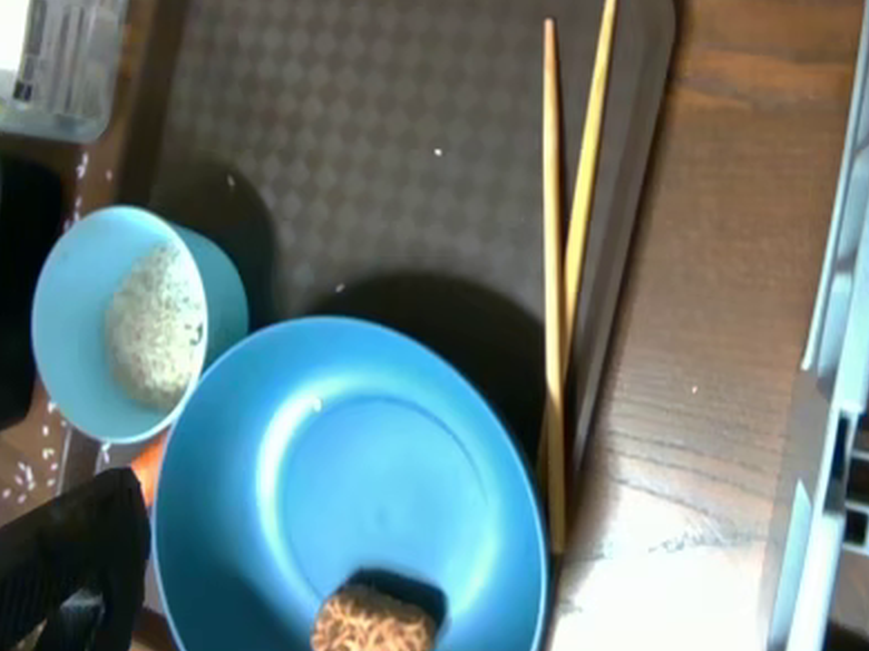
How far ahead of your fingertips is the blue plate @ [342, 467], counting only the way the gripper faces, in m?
Something like 0.220 metres.

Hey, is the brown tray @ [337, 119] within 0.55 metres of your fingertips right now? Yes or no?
yes

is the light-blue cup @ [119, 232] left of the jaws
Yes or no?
yes

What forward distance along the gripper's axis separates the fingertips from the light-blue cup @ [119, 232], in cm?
It's 28.6 centimetres.

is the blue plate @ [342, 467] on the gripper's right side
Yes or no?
no

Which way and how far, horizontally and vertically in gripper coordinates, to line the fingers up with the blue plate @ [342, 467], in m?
It's 0.091 metres left and 0.177 metres down.

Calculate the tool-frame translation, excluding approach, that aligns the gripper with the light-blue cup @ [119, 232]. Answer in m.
It's 0.216 metres left and 0.076 metres down.

